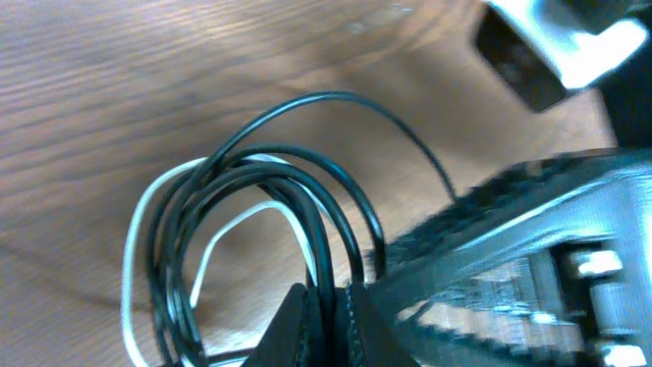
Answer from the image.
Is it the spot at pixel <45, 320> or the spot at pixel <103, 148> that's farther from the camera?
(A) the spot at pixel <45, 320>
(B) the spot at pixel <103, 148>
(B) the spot at pixel <103, 148>
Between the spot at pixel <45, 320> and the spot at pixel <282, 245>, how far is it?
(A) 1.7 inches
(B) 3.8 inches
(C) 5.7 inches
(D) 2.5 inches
(C) 5.7 inches
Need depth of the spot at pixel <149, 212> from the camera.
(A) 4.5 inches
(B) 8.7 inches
(B) 8.7 inches
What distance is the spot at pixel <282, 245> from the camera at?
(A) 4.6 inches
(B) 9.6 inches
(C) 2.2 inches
(B) 9.6 inches
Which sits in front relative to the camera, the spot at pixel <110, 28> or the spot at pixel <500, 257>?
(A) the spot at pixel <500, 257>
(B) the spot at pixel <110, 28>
(A) the spot at pixel <500, 257>
